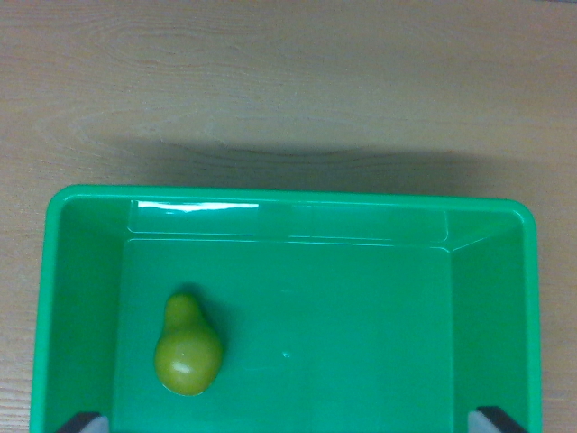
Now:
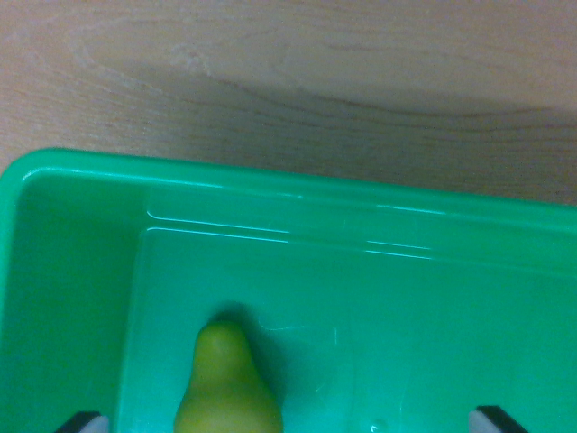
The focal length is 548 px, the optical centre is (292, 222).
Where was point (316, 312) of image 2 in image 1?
[242, 284]
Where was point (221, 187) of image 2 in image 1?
[170, 197]
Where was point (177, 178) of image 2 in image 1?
[146, 194]
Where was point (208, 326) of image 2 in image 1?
[172, 295]
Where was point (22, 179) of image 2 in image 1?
[64, 201]
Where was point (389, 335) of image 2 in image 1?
[290, 294]
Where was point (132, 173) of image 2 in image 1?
[122, 193]
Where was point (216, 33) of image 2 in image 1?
[165, 116]
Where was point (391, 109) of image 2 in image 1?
[279, 153]
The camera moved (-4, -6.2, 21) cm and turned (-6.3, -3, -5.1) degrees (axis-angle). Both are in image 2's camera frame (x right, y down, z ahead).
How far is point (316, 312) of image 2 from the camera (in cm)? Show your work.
Match in image 1: (242, 284)
Lens distortion: small
With the camera's turn undone = (242, 284) rotated by (6.3, 3, 5.1) degrees = (268, 220)
Disparity in y = 220 - 312 = -92 px
Pixels from centre = 220 - 222 = -2 px
Depth = (focal length · move down - pixels from centre · move ahead) / disparity = (548 · (-6.2) - (-2) · 21) / (-92) = (-3397.6 - (-42)) / (-92) = -3355.6 / (-92) = 36.5 cm
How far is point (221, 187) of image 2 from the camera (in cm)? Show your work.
Match in image 1: (170, 197)
Lens distortion: small
With the camera's turn undone = (170, 197) rotated by (6.3, 3, 5.1) degrees = (204, 127)
Disparity in y = 127 - 187 = -60 px
Pixels from centre = 127 - 222 = -95 px
Depth = (focal length · move down - pixels from centre · move ahead) / disparity = (548 · (-6.2) - (-95) · 21) / (-60) = (-3397.6 - (-1995)) / (-60) = -1402.6 / (-60) = 23.4 cm
